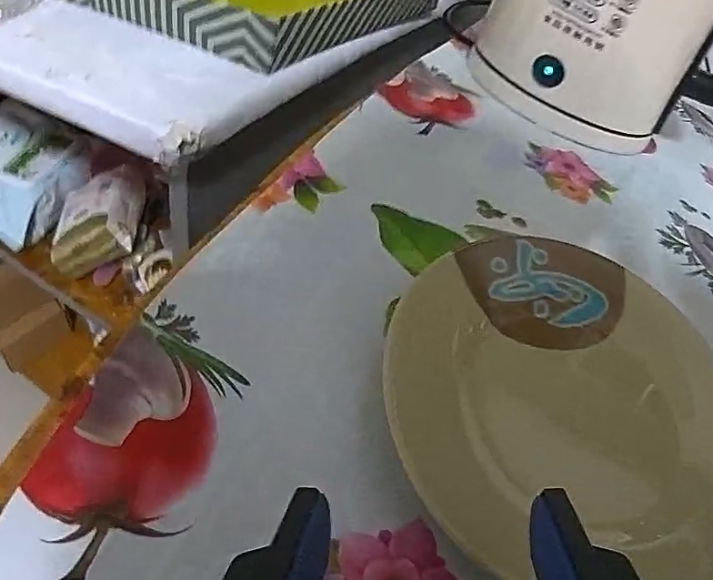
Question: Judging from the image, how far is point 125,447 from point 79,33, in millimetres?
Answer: Somewhere around 303 mm.

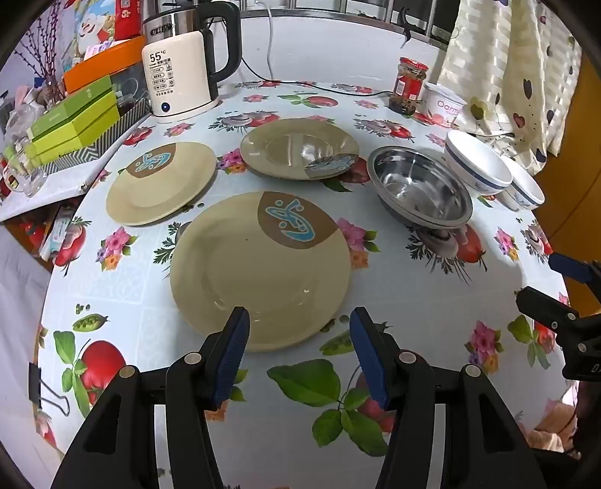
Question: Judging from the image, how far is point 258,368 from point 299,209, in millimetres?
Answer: Somewhere around 144 mm.

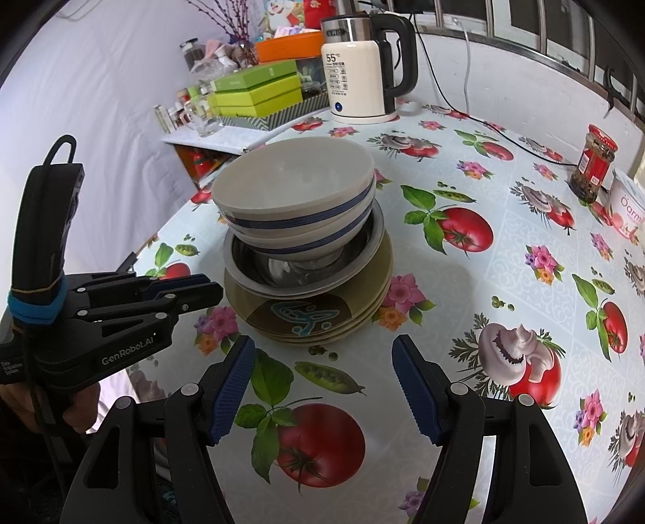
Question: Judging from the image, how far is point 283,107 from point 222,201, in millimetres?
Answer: Somewhere around 518 mm.

